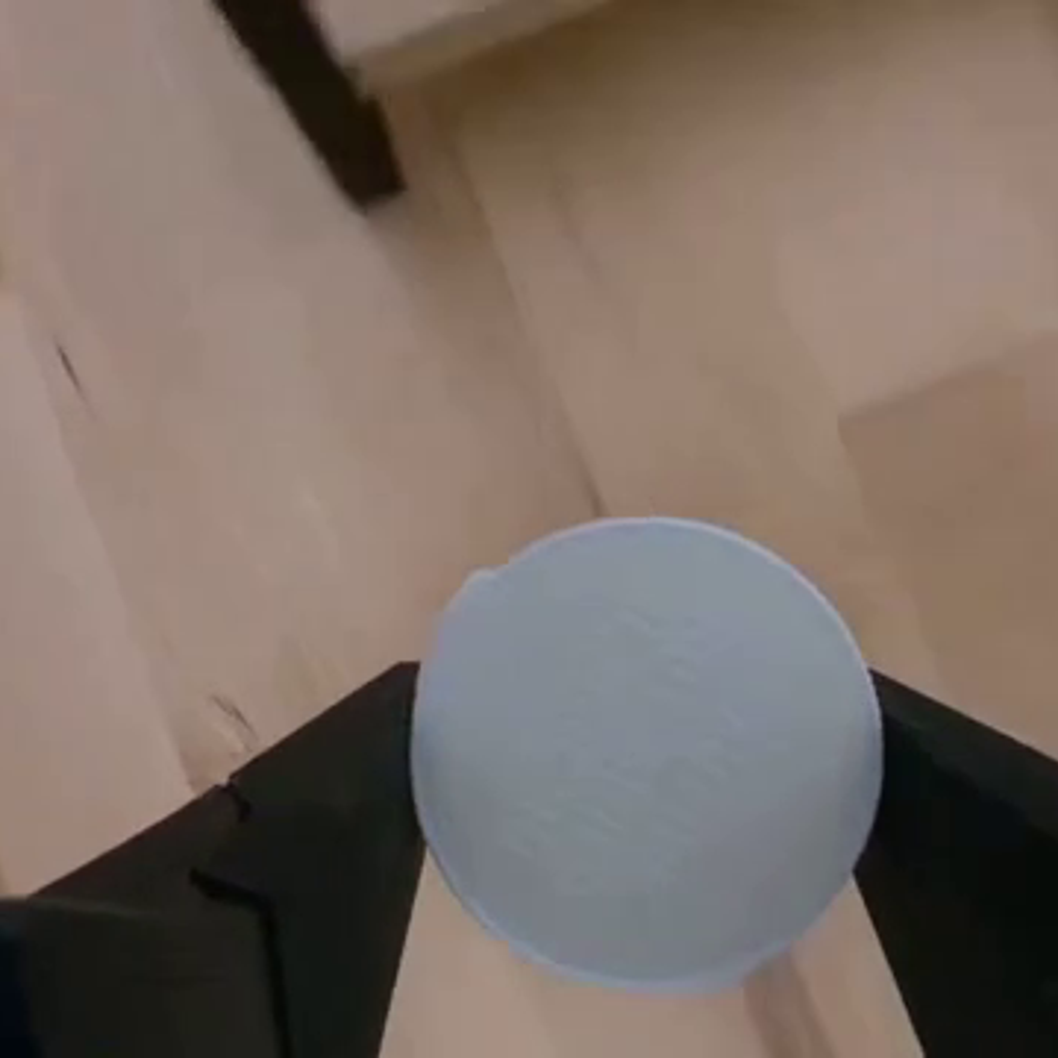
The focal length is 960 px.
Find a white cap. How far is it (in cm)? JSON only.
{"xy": [650, 721], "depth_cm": 9.1}
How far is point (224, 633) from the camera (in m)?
0.183
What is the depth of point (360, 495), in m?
0.183
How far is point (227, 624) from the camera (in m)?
0.183
